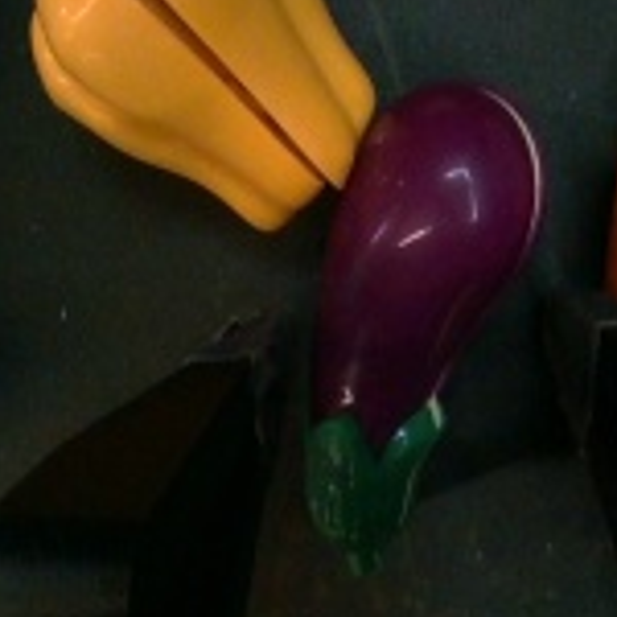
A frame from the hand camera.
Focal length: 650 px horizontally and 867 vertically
1. I want to know how far the eggplant @ <425, 248> is from the camera.
11.8 cm
2. depth from camera for the yellow pepper @ <199, 18>
10.9 cm
3. Quick one: depth of the spot at <294, 125>?
11.8 cm
